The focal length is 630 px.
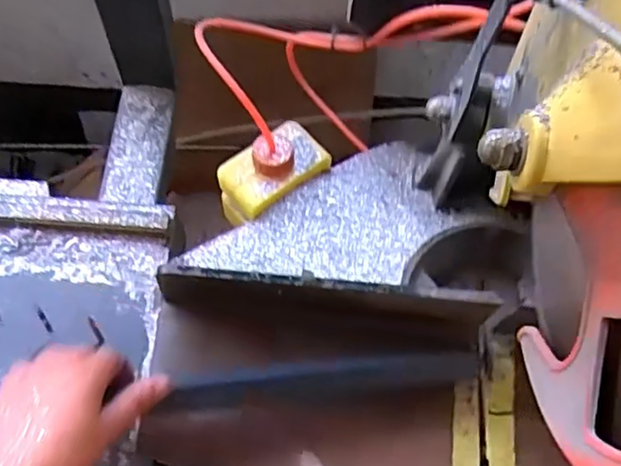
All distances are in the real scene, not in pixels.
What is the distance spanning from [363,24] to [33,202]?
1.142 feet

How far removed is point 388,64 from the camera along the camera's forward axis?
1075 millimetres

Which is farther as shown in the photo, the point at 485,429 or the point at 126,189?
the point at 126,189

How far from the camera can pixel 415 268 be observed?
54.4cm

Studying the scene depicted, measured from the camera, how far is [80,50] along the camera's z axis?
1123mm

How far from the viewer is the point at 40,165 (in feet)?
4.40

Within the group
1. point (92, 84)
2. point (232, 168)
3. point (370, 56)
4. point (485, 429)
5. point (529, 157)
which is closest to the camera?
point (529, 157)

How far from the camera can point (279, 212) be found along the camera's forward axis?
23.62 inches

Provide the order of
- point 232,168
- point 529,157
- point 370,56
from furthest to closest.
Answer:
1. point 370,56
2. point 232,168
3. point 529,157

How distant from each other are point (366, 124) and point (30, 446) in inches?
32.19

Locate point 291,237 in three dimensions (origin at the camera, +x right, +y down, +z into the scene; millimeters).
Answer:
(-17, 4, 588)

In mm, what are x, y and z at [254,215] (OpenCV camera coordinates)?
(-53, -16, 595)

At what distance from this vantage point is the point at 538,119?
0.30 metres

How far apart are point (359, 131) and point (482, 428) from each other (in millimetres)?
647

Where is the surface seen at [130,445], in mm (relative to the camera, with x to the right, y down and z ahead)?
(-149, 175, 518)

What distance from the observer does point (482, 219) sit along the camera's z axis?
0.57 meters

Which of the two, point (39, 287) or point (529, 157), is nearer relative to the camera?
point (529, 157)

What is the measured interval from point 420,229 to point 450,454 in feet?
0.62

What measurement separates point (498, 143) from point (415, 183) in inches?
11.91

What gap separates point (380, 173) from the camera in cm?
62.0

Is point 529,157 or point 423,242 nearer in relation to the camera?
point 529,157

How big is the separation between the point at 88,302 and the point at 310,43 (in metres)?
0.34

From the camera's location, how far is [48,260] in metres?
0.58
